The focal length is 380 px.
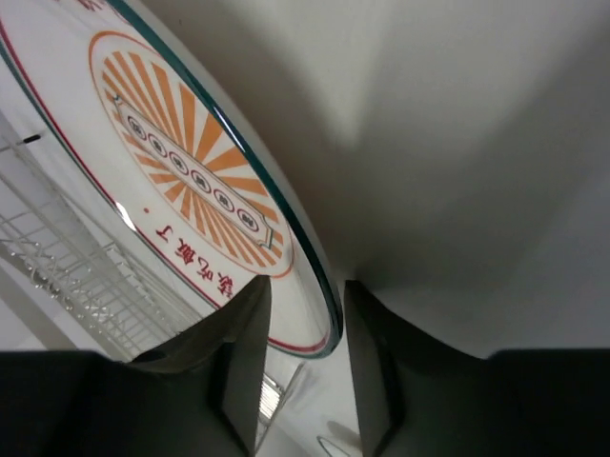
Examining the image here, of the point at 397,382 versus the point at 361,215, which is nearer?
the point at 397,382

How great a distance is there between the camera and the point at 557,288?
8.3 centimetres

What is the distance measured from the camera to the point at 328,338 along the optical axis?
15.1 cm

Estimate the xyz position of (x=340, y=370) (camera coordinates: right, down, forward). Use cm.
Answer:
(1.8, 8.7, 23.5)

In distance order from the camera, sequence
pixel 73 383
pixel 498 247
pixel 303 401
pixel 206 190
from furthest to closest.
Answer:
pixel 303 401
pixel 206 190
pixel 498 247
pixel 73 383

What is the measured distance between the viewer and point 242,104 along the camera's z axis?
0.12m

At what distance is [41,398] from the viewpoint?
3.1 cm

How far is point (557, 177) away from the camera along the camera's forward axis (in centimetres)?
6.7

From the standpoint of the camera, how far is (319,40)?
0.08 meters

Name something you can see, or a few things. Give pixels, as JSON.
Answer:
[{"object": "wire rack", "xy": [77, 268]}]

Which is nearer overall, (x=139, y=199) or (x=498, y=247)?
(x=498, y=247)

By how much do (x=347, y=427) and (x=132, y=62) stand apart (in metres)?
0.33

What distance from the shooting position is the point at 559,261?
0.256ft

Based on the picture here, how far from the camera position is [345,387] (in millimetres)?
254

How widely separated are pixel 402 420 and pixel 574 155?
0.05 meters

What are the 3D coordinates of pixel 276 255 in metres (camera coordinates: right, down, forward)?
(-0.015, 0.010, 0.163)

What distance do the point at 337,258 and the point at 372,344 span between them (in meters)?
0.06
